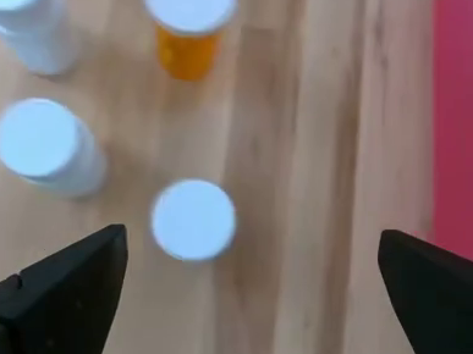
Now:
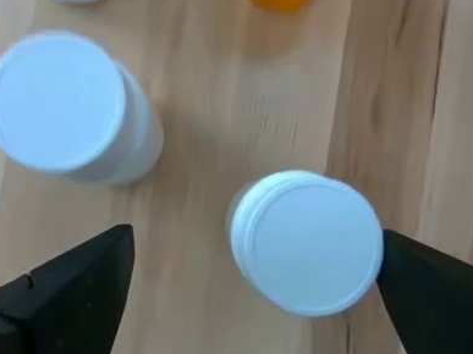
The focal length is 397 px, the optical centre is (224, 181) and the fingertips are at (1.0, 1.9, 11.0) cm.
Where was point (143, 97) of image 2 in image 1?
[91, 137]
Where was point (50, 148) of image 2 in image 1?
[34, 163]
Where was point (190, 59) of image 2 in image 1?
[126, 111]
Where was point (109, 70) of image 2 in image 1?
[68, 121]
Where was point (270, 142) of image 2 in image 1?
[182, 166]
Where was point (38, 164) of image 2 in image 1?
[27, 172]
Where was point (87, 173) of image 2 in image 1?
[55, 180]
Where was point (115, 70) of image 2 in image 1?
[72, 120]
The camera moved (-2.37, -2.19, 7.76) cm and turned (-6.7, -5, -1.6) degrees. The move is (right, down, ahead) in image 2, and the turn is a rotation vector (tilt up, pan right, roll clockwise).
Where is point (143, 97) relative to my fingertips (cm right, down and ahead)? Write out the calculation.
Match in image 1: (91, 137)
Lens distortion: small
Corrected for the turn = (91, 137) rotated by (6.7, 5, 1.6) degrees = (128, 88)
Shift in x = 128 − 143 = -15 px
Pixels from centre = 128 − 224 = -96 px
Depth = (focal length × move right − pixels from centre × move ahead) / shift = (397 × (-2.37) − (-96) × 7.76) / (-15) = (-940.89 − (-744.96)) / (-15) = -195.93 / (-15) = 13.1 cm
Right of the camera = (x − centre x) × depth / focal length = (143 − 224) × 13.1 / 397 = -2.7 cm
Down from the camera = (y − centre y) × depth / focal length = (97 − 181) × 13.1 / 397 = -2.8 cm
Offset = (right, down, depth) − fingertips = (-2.7, -2.8, 13.1) − (1.0, 1.9, 11.0) = (-3.7, -4.7, 2.1) cm
Between the fingers? no
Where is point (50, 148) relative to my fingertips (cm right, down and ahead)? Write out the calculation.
Match in image 1: (34, 163)
Lens distortion: small
Corrected for the turn = (34, 163) rotated by (6.7, 5, 1.6) degrees = (74, 113)
Shift in y = 113 − 148 = -35 px
Pixels from centre = 113 − 181 = -68 px
Depth = (focal length × move down − pixels from centre × move ahead) / shift = (397 × (-2.19) − (-68) × 7.76) / (-35) = (-869.43 − (-527.68)) / (-35) = -341.75 / (-35) = 9.8 cm
Right of the camera = (x − centre x) × depth / focal length = (50 − 224) × 9.8 / 397 = -4.3 cm
Down from the camera = (y − centre y) × depth / focal length = (148 − 181) × 9.8 / 397 = -0.8 cm
Offset = (right, down, depth) − fingertips = (-4.3, -0.8, 9.8) − (1.0, 1.9, 11.0) = (-5.3, -2.7, -1.2) cm
Between the fingers? no
